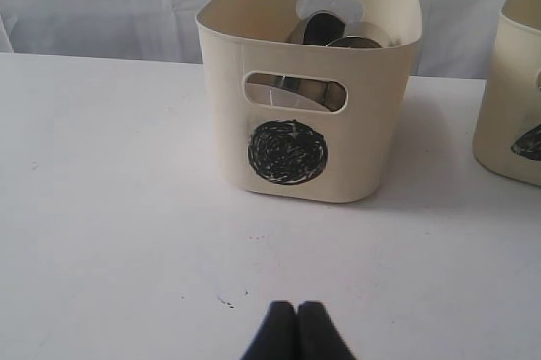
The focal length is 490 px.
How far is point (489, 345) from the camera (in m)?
0.314
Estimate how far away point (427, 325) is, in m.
0.325
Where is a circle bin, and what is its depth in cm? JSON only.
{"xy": [371, 170], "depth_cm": 41.8}
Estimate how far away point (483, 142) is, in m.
0.479
